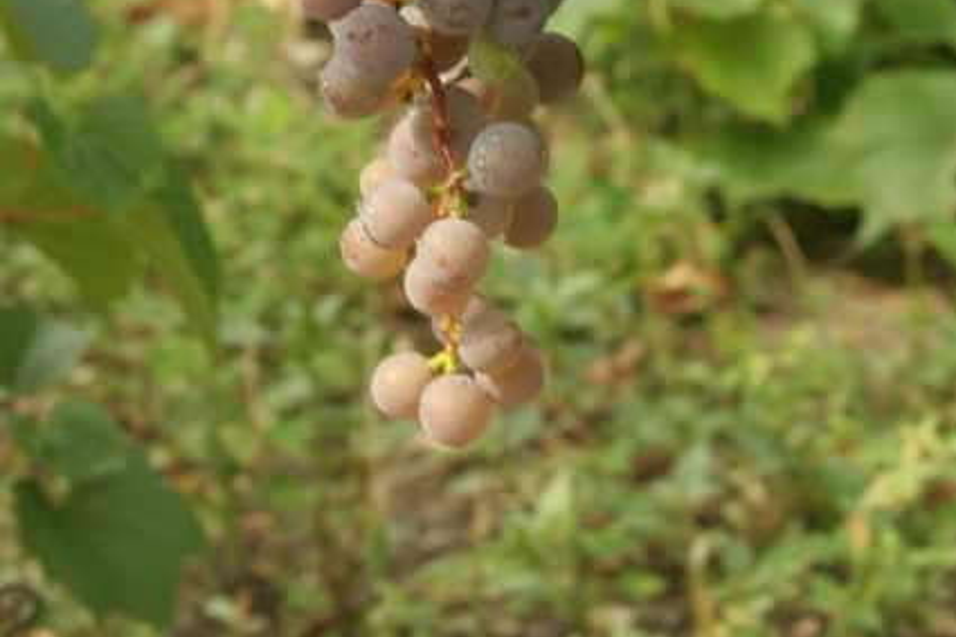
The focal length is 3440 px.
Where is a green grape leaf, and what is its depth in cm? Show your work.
Location: (113, 541)
Opposite edges: (16, 512), (185, 561)
Size in pixels = √((185 − 16)² + (561 − 512)²) = 176 px
Physical size ≈ 5.3 cm
Distance from the camera = focal length × physical size ÷ size in pixels = 3440 × 5.3 ÷ 176 = 103.6 cm
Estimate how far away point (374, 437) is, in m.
1.385
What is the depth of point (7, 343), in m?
1.022
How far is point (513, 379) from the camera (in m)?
0.523
